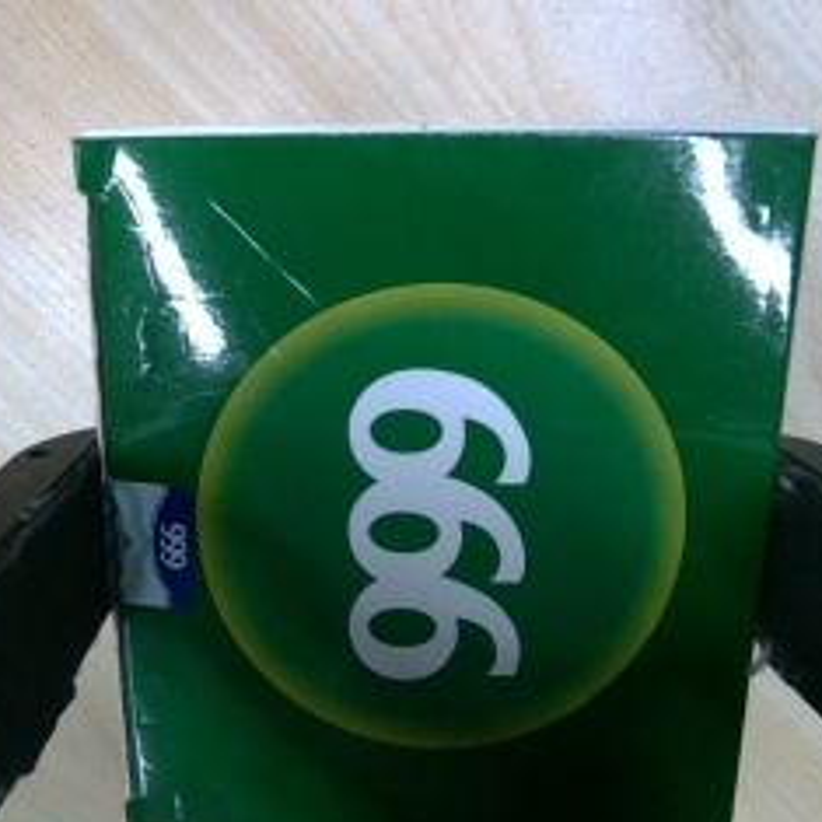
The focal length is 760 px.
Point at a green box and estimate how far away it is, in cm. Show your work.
Position in the image: (445, 323)
Edges: (110, 482), (771, 482)
Size in the image = 771 - 110 = 661 px
Real size ≈ 6.3 cm
Depth = focal length · real size / size in the image = 760 · 6.3 / 661 = 7.2 cm
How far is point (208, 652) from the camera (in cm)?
7.7
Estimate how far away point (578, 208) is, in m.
0.065
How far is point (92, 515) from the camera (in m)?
0.085
